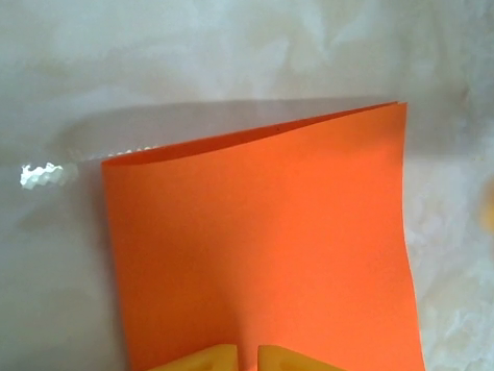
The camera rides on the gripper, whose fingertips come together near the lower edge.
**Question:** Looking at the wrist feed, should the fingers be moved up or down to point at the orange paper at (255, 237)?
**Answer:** Up.

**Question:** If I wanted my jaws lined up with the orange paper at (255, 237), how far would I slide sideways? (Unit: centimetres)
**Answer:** Right 0.2 cm.

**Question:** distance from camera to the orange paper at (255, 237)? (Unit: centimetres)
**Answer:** 9.2 cm.

